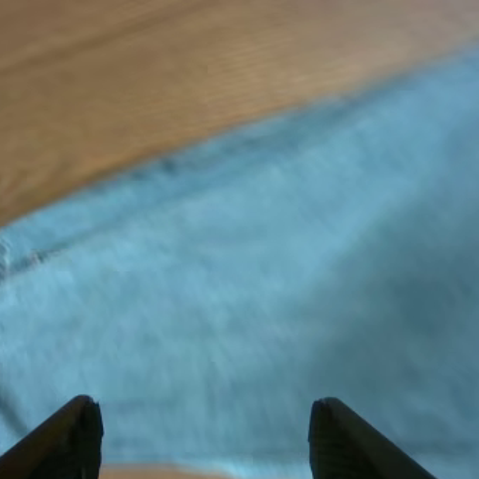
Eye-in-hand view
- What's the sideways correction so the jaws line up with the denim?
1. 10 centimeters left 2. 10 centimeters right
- 2.
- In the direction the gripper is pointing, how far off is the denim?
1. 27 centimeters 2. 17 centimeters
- 2.
